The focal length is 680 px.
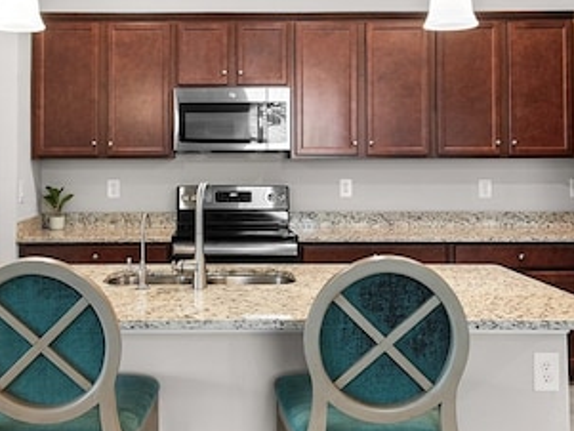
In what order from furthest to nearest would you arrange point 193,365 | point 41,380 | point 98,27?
point 98,27 → point 193,365 → point 41,380

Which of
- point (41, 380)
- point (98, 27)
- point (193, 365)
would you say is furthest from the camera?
point (98, 27)

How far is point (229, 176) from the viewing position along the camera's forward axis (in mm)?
4567

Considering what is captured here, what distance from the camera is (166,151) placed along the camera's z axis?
424 centimetres

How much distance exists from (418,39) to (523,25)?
0.65 meters

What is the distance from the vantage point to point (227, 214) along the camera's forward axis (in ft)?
14.8

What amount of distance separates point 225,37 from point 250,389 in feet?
8.67

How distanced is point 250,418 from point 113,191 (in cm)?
261

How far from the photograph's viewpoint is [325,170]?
15.3ft

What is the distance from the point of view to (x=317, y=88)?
4321mm

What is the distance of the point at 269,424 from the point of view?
2.23 m

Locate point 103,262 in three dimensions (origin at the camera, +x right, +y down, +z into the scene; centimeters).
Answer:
(-107, 27, 391)

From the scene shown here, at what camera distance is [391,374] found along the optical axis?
5.86ft

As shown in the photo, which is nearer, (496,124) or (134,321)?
(134,321)

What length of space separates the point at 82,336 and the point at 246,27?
9.79ft

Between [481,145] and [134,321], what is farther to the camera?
[481,145]

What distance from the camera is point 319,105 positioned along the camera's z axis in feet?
14.2

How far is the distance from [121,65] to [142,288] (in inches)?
90.1

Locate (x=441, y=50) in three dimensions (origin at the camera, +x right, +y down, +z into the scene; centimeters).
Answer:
(96, -104, 437)

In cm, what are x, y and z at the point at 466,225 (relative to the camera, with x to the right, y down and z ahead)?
(117, 6, 470)

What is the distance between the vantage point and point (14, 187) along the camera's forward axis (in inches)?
149

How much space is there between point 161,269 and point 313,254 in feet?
5.29

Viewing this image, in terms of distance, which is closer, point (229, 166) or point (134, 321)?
point (134, 321)
